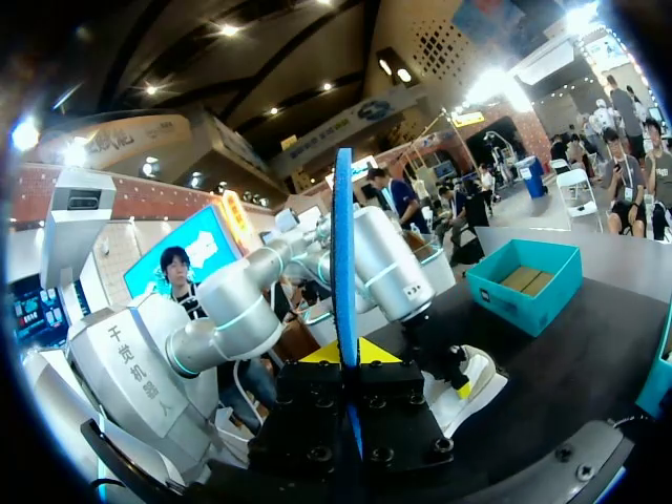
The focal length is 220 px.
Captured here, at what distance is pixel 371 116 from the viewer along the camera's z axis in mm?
5593

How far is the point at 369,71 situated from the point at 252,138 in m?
3.973

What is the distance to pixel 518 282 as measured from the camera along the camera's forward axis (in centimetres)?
69.5

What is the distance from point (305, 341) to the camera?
75.68 inches

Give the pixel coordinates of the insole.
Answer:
(345, 253)

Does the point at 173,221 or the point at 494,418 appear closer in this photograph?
the point at 494,418

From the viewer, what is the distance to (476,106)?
446.8 centimetres

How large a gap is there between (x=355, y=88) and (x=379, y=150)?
2208 mm

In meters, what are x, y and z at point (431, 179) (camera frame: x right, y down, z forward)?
(2.416, -2.398, 6.098)

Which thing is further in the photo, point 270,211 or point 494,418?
point 270,211

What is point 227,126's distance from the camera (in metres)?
4.412

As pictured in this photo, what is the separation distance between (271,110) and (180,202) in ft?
11.756

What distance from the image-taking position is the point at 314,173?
6.877 meters

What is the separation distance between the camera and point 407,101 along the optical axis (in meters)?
5.114

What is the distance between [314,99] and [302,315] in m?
6.000

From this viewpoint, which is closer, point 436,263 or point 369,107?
point 436,263

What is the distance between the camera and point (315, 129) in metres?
5.998

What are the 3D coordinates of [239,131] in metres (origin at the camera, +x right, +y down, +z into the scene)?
(-3.103, -3.524, 4.862)
